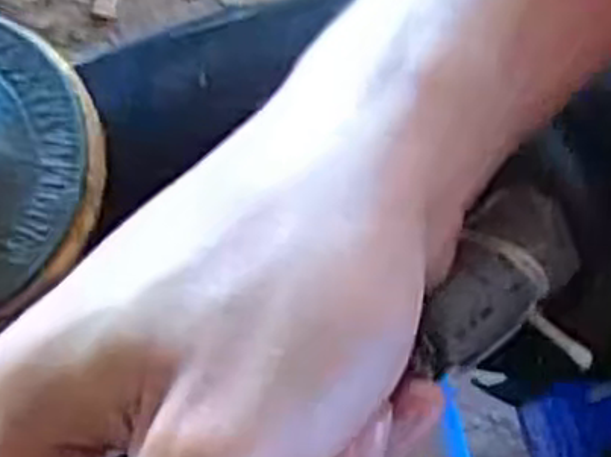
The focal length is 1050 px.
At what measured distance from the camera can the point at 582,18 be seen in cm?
24.0

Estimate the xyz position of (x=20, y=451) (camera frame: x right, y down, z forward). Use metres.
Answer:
(-0.053, 0.042, 0.197)

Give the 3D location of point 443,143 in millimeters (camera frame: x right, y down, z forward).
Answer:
(27, -16, 205)

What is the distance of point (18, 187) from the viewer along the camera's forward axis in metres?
0.273

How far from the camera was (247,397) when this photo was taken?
17.9 cm

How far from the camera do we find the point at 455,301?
9.19 inches

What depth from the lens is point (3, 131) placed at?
276 millimetres

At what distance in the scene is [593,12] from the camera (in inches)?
9.57

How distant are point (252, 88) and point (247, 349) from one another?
0.328 meters

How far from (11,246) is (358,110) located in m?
0.111

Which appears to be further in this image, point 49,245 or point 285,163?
point 49,245

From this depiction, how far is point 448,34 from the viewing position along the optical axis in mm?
203

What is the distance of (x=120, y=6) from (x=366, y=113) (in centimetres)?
101.3

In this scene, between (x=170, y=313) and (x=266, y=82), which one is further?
(x=266, y=82)

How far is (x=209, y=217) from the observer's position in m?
0.197

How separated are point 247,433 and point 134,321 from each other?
29 millimetres

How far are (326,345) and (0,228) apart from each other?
0.390 feet

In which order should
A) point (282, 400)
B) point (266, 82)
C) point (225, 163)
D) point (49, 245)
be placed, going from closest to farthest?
point (282, 400) < point (225, 163) < point (49, 245) < point (266, 82)

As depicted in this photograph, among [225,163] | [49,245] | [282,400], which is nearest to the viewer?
[282,400]

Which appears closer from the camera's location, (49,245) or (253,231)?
(253,231)

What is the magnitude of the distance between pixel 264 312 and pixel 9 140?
12.0 centimetres

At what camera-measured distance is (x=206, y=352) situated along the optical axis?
0.595ft

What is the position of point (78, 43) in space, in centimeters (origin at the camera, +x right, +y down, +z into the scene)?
(-23.9, -19.3, 115.8)
